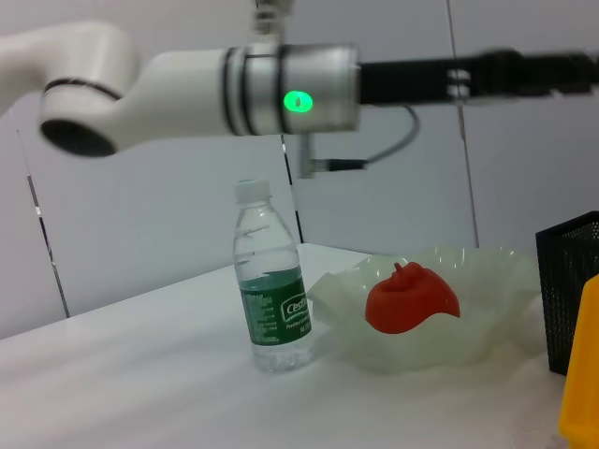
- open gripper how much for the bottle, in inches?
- 2.3 in
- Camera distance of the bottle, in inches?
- 19.7 in
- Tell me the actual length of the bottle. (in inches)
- 6.9 in
